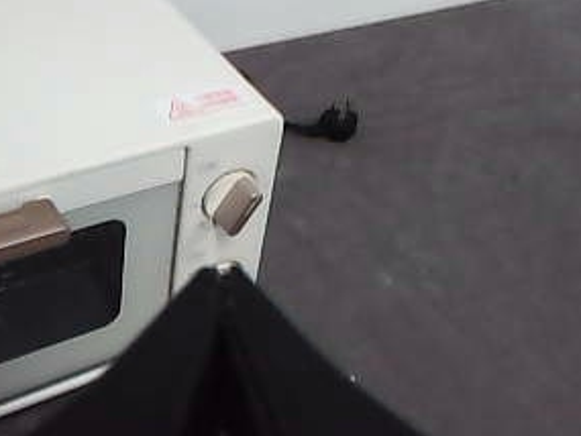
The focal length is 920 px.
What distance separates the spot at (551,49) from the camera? 105 centimeters
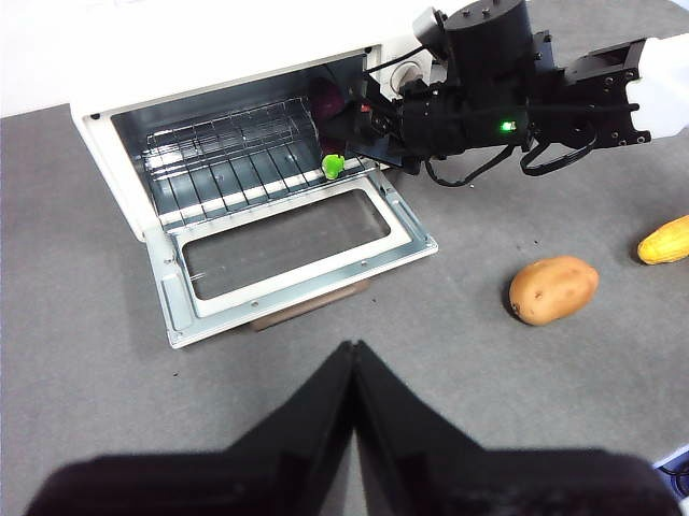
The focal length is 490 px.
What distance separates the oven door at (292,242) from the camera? 60 centimeters
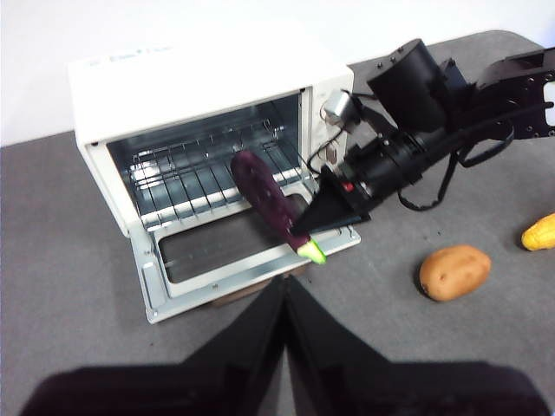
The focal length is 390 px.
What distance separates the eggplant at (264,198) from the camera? 51 centimeters
